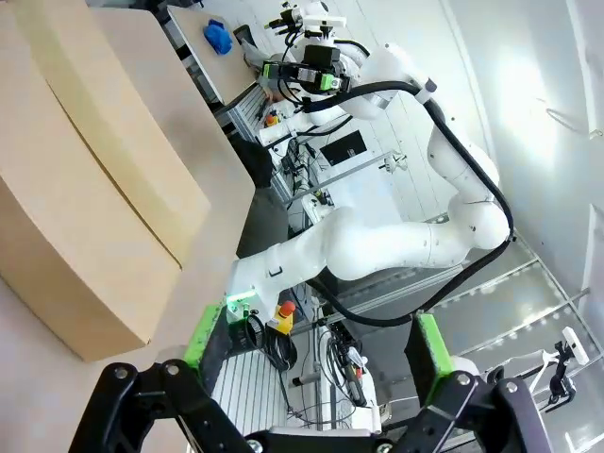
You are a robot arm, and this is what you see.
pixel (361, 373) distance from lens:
1290 millimetres
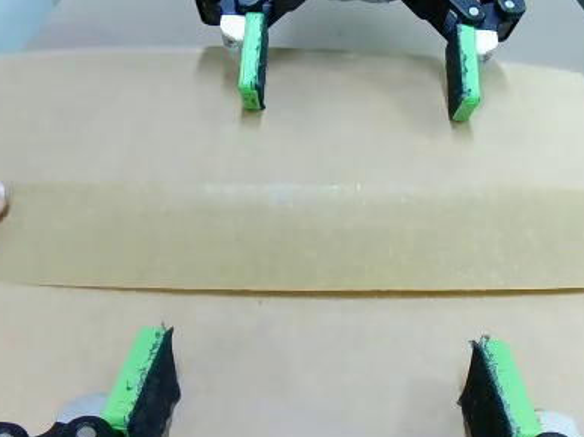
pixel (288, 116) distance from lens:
234 millimetres
